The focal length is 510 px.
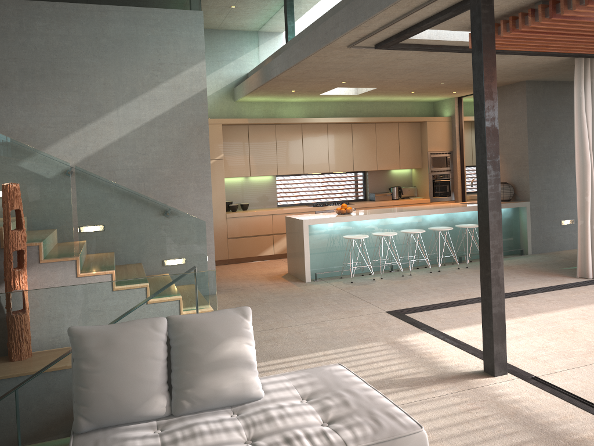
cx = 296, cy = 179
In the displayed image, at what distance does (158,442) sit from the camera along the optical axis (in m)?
2.37

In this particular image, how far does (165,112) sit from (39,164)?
6.58 ft

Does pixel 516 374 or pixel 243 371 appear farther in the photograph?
pixel 516 374

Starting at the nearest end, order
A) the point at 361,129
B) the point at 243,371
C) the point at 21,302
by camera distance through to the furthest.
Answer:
the point at 243,371
the point at 21,302
the point at 361,129

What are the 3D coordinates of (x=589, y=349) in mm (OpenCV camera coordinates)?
(2492, 1446, 4365)

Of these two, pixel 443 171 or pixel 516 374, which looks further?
pixel 443 171

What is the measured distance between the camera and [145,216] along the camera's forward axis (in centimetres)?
532

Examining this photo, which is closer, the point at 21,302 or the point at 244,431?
the point at 244,431

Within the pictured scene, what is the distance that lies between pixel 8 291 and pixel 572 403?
4.63 meters

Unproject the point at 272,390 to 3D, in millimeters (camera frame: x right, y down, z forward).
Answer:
(-138, 1182, 2879)

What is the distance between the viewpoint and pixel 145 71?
659cm

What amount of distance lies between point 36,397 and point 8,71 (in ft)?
14.3

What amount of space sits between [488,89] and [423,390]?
2.25 m

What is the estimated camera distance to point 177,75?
6722 mm

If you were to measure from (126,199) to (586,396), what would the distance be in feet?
14.2

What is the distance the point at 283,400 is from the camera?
277 centimetres

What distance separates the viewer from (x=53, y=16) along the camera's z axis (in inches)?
245

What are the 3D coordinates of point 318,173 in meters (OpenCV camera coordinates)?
(0.42, -0.13, 9.91)

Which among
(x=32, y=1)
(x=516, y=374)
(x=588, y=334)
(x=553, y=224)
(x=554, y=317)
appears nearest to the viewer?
(x=516, y=374)

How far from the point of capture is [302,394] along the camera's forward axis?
2.85 m

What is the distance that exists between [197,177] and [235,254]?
264 centimetres

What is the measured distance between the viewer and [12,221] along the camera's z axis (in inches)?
193

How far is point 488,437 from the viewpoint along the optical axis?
3.02m
